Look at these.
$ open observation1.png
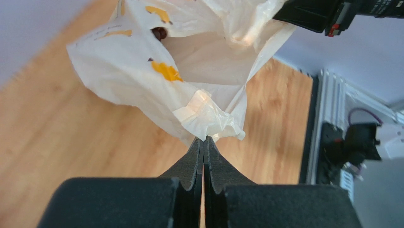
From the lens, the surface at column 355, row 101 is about 70.1 centimeters away.
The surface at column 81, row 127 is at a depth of 43.3 centimeters.
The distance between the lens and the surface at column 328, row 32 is 28.5 centimeters.
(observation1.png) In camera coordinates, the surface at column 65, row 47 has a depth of 48.7 centimeters.
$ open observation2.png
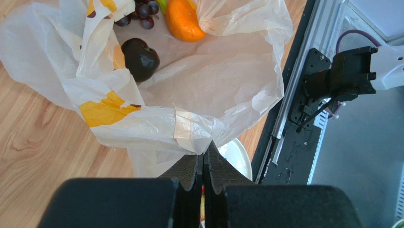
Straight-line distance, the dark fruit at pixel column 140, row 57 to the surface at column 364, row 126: 60.4 centimeters.
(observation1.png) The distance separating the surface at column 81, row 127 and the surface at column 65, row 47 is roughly 21.1 centimeters.
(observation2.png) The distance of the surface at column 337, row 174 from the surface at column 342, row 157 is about 4.6 centimeters.
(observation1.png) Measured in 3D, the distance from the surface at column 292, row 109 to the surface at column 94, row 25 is 59.5 centimeters.
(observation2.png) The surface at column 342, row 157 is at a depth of 51.8 centimeters.
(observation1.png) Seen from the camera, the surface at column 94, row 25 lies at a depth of 53.0 centimeters.
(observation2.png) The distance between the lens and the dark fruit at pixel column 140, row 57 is 30.4 centimeters.
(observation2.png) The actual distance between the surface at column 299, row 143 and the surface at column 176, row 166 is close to 44.3 centimeters.
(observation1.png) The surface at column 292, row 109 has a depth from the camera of 61.2 centimeters.
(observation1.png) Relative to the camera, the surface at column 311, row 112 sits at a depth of 63.4 centimeters.
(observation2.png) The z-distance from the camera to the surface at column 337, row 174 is 50.7 centimeters.
